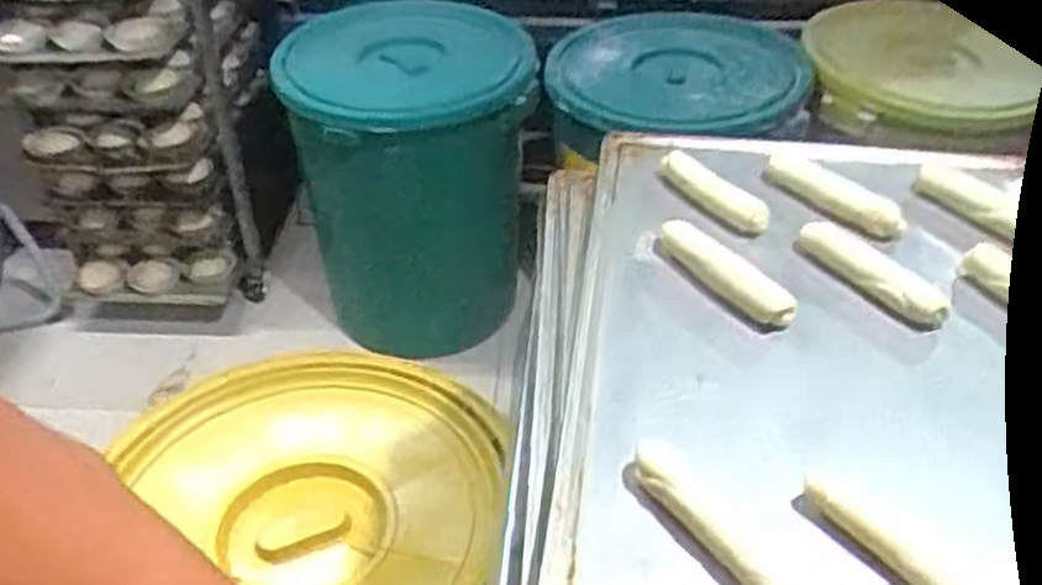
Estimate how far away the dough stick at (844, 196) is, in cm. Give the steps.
Edge pixels: (767, 162), (905, 230)
Real size ≈ 10.5 cm
Size in pixels = sqrt((905 - 767)^2 + (230 - 162)^2) = 154 px
Focal length ≈ 950 px
Depth = focal length * real size / size in pixels = 950 * 10.5 / 154 = 64.8 cm
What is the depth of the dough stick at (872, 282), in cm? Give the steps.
Edge pixels: (802, 226), (944, 321)
Real size ≈ 10.7 cm
Size in pixels = sqrt((944 - 802)^2 + (321 - 226)^2) = 171 px
Depth = focal length * real size / size in pixels = 950 * 10.7 / 171 = 59.4 cm
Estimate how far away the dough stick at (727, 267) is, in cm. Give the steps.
Edge pixels: (660, 227), (792, 321)
Real size ≈ 10.0 cm
Size in pixels = sqrt((792 - 660)^2 + (321 - 227)^2) = 162 px
Depth = focal length * real size / size in pixels = 950 * 10.0 / 162 = 58.6 cm
